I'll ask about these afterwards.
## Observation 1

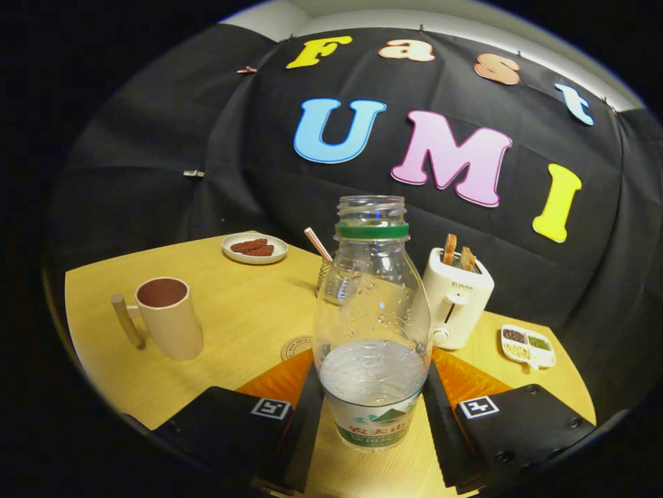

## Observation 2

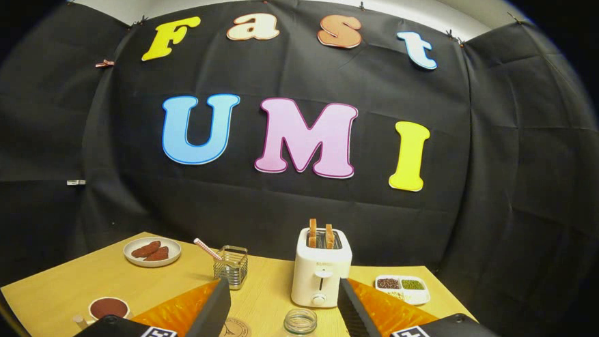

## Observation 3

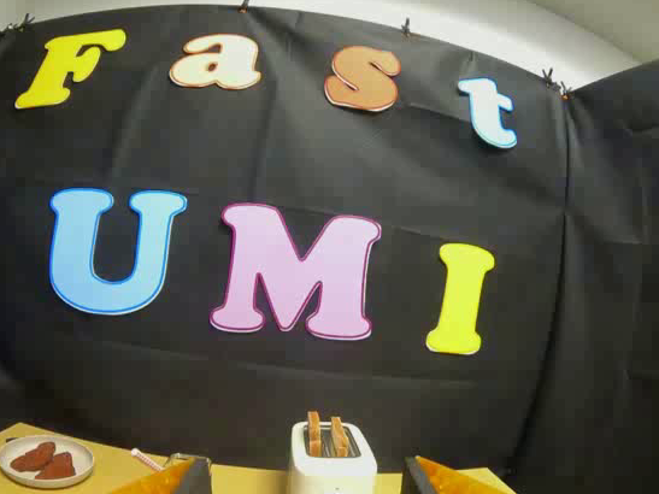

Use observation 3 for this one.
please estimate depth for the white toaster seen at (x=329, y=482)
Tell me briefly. The depth of the white toaster seen at (x=329, y=482) is 44.3 centimeters.
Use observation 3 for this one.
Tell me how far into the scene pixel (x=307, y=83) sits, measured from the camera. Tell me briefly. In camera coordinates, pixel (x=307, y=83) has a depth of 95.7 centimeters.
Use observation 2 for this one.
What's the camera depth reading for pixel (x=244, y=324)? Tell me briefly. The distance between the lens and pixel (x=244, y=324) is 33.6 centimeters.
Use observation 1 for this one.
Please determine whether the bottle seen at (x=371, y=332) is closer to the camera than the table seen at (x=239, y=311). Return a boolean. True
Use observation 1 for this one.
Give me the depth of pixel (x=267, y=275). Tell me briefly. From the lens, pixel (x=267, y=275) is about 55.8 centimeters away.
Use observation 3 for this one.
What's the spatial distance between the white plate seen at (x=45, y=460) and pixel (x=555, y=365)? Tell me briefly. The distance of the white plate seen at (x=45, y=460) from pixel (x=555, y=365) is about 126.9 centimeters.
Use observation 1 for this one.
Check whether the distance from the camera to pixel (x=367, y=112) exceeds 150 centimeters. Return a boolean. False
